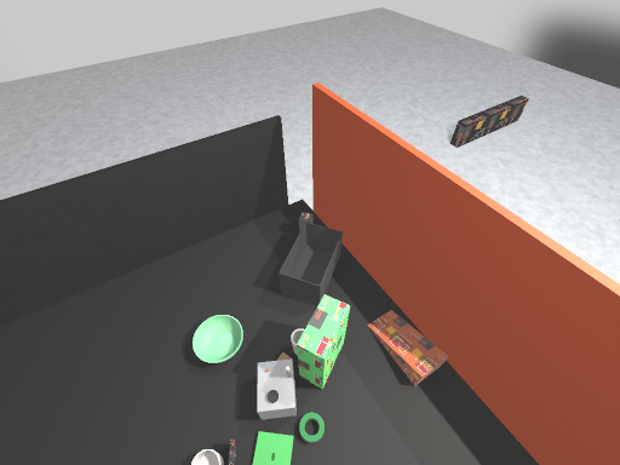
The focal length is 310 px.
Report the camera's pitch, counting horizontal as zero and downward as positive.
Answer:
49 deg
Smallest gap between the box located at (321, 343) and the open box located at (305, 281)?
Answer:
3 inches
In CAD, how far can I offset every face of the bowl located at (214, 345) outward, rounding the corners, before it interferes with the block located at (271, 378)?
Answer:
3 inches
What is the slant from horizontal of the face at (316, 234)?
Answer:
90 deg
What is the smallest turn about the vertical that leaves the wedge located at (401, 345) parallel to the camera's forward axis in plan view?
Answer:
31 deg
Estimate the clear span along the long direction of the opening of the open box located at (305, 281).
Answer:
8 inches
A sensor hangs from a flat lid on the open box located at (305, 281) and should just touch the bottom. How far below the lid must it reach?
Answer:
4 inches
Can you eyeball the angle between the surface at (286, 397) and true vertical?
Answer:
90 deg
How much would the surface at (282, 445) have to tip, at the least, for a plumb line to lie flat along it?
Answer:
90 deg
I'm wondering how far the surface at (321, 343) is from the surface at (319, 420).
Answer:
8 inches
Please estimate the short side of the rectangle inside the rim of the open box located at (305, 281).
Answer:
4 inches
